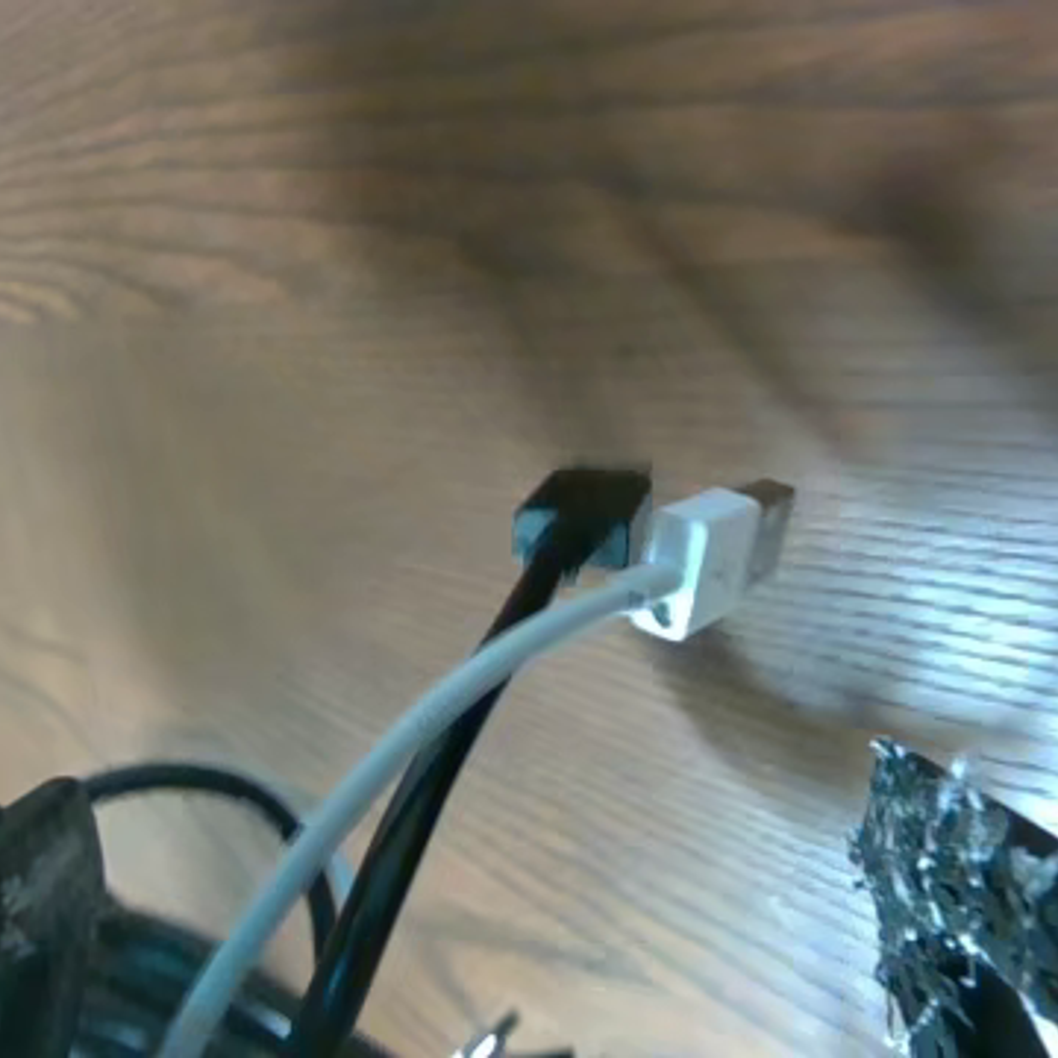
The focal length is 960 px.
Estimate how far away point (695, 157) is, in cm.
18.0
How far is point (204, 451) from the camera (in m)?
0.357
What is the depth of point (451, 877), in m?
0.305
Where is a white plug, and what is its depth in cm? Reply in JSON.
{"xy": [715, 533], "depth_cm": 15.8}
